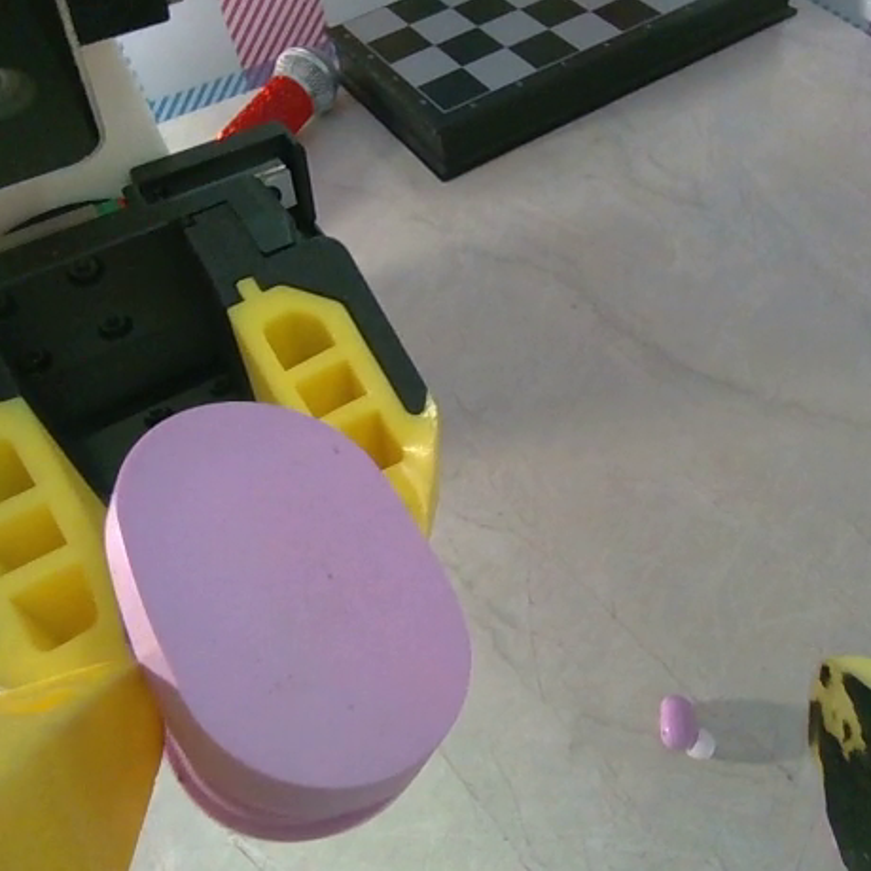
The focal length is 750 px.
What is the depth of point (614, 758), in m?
0.316
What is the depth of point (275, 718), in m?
0.085
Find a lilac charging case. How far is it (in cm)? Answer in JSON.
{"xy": [294, 616], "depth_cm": 9.4}
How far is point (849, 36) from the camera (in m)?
0.604
